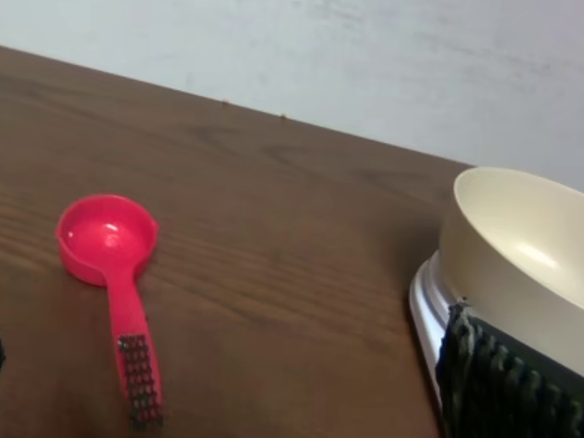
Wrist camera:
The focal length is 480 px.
Stitching this image onto the right end of a panorama, would the scale located at column 431, row 300 sit nearer the stitch line than the far edge?
(A) no (B) yes
Answer:
(A)
Compared with the left side of the image, does the right side show less or more of the red scoop located at column 106, row 230?
(A) less (B) more
Answer:
(A)
Would turning the camera to the right make the scale located at column 431, row 300 drift toward the edge of the frame?
(A) no (B) yes
Answer:
(A)
Turn this picture through a full turn: is the bowl located at column 562, row 270 then on the left or right of it?
(A) right (B) left
Answer:
(A)
